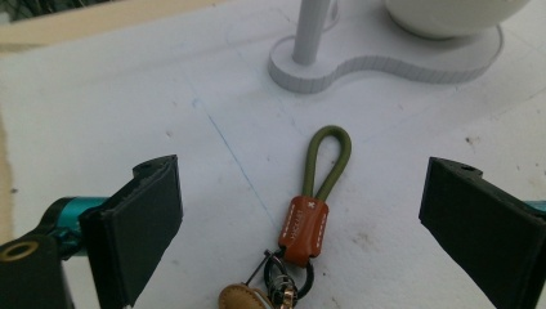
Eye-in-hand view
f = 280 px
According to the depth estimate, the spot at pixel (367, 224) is 17.8 centimetres from the camera.
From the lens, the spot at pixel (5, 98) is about 20.6 centimetres away.
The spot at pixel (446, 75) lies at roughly 24.5 centimetres from the camera.
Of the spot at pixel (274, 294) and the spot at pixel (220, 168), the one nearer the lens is the spot at pixel (274, 294).
